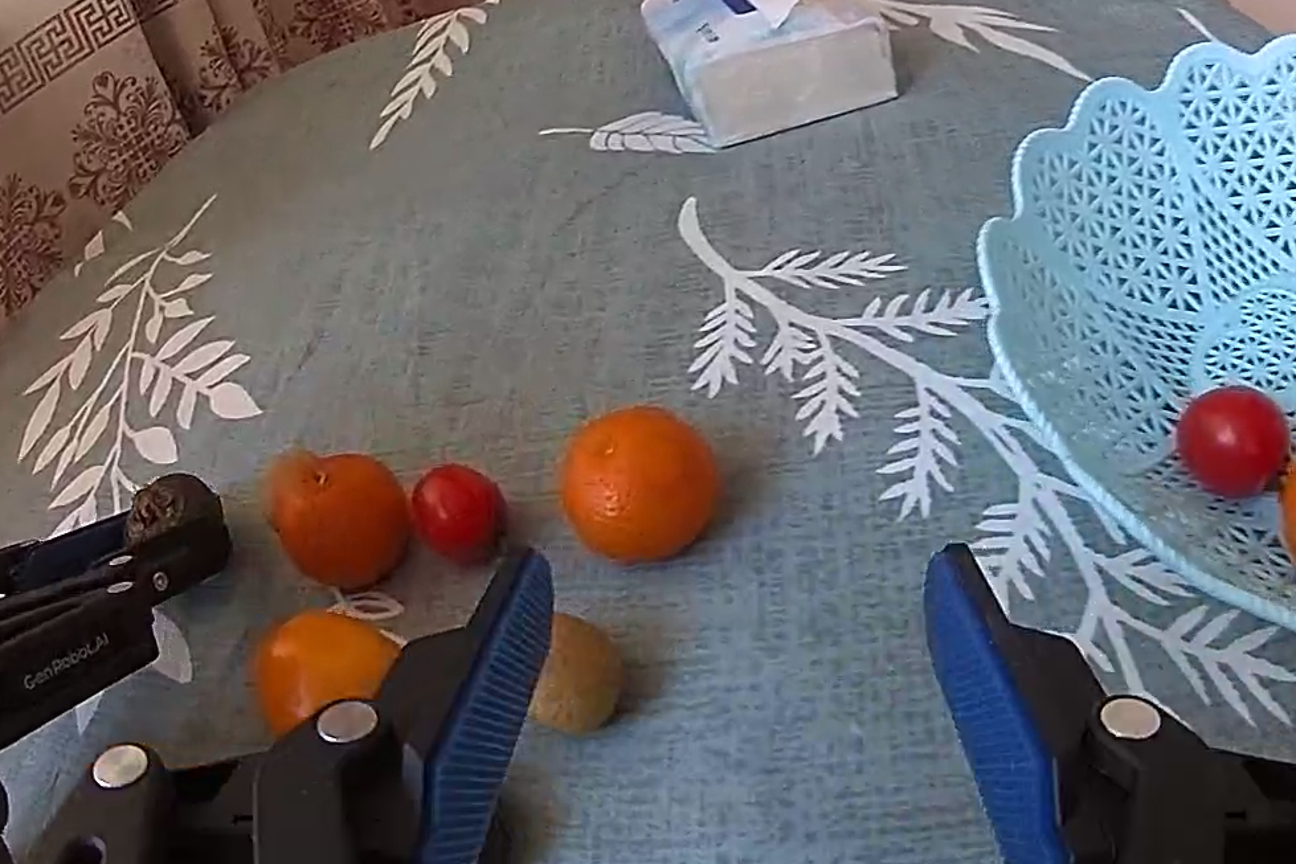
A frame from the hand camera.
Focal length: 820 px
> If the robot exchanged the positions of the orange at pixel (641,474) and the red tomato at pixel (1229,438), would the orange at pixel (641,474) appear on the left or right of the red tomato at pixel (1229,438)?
right
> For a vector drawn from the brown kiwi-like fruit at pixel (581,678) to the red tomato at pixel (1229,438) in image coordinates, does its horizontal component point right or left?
right
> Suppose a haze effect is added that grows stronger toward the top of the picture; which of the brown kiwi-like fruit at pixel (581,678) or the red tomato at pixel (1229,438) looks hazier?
the red tomato
